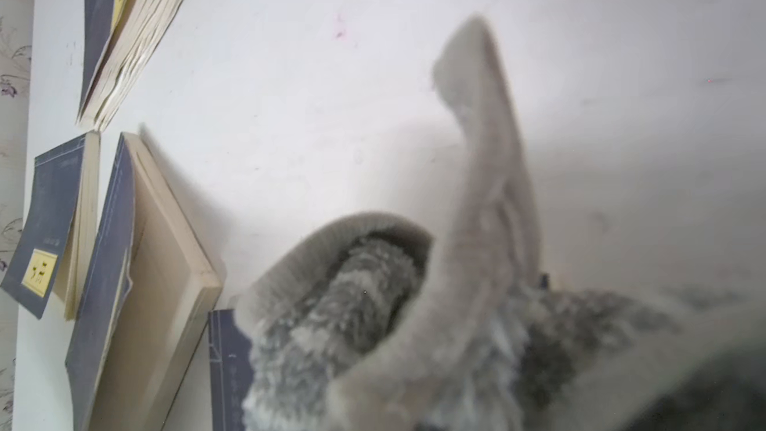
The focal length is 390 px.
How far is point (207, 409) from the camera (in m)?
0.157
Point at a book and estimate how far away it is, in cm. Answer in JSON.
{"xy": [46, 269], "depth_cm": 29.9}
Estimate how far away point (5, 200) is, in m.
0.542
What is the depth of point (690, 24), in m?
0.061
